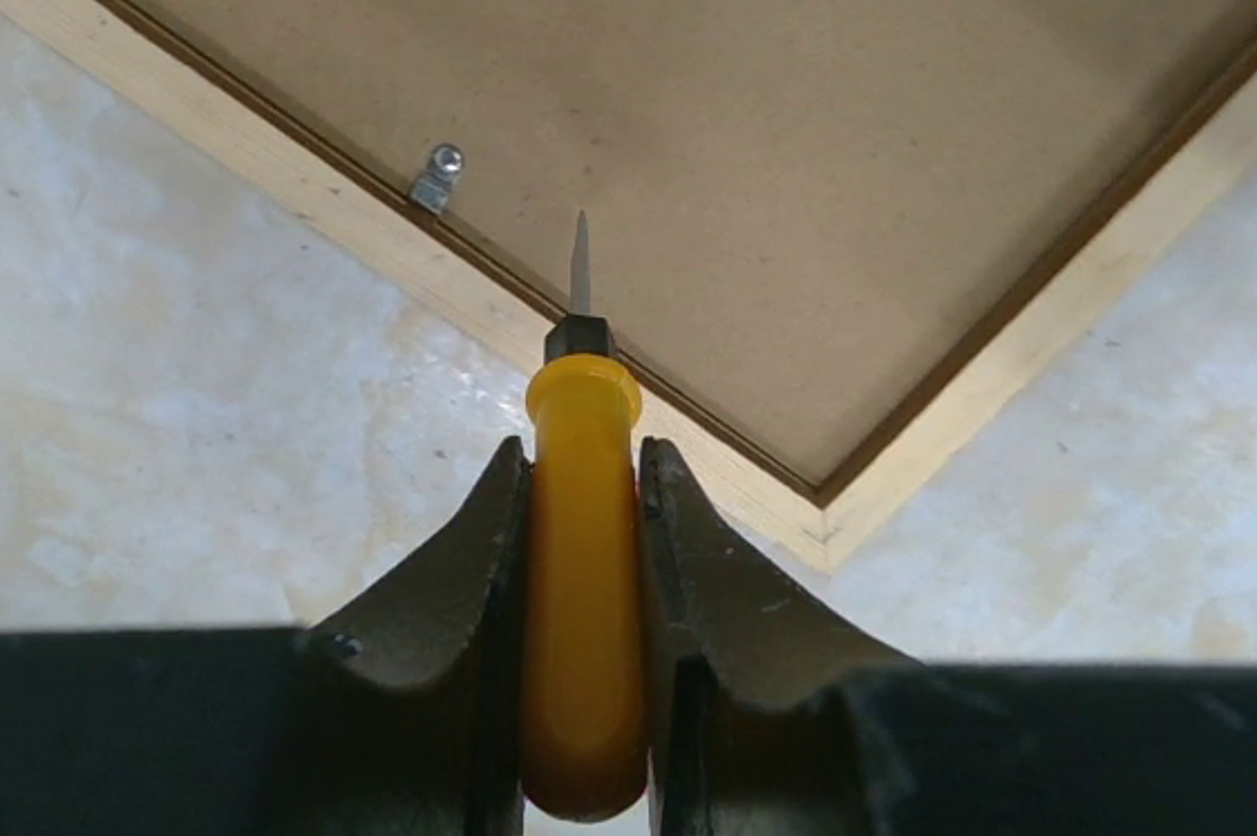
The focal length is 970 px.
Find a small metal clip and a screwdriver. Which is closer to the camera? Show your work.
Small metal clip: at (441, 173), depth: about 22.2 cm
Screwdriver: at (580, 687), depth: about 10.2 cm
Depths: 10.2 < 22.2
Closer to the camera: screwdriver
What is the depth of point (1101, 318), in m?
0.24
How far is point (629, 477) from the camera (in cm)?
13.1
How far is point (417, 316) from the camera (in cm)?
24.5
